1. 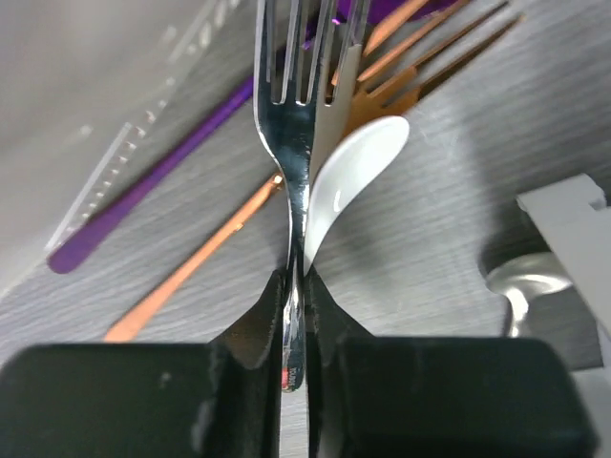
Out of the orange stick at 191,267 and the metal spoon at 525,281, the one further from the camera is the orange stick.
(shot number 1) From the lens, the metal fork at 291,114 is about 10.2 cm away.
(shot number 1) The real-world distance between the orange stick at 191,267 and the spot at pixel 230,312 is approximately 2.9 cm.
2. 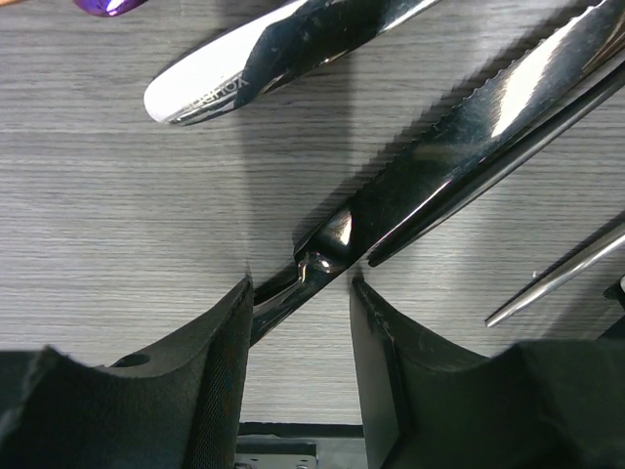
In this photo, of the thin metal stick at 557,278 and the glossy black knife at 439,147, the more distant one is the thin metal stick.
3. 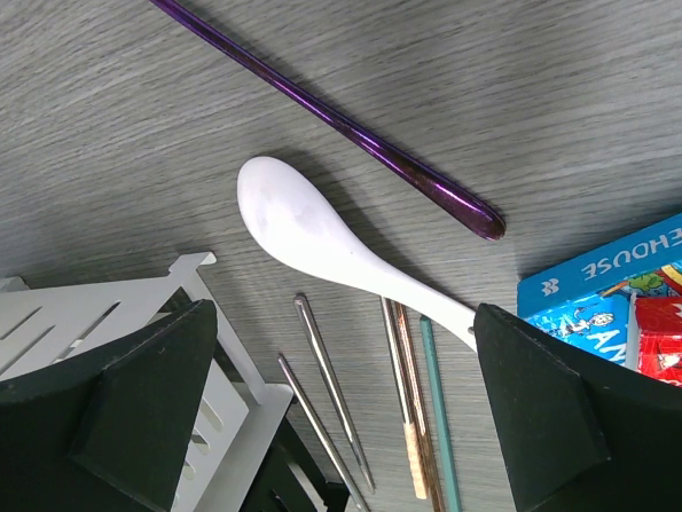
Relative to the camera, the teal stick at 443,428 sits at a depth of 24.2 cm.
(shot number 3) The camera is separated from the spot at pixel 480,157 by 15.0 cm.
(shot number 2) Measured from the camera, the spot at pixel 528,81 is 8.7 cm away.
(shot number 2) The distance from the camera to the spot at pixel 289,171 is 10.9 cm.
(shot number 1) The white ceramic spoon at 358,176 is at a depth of 11.4 cm.
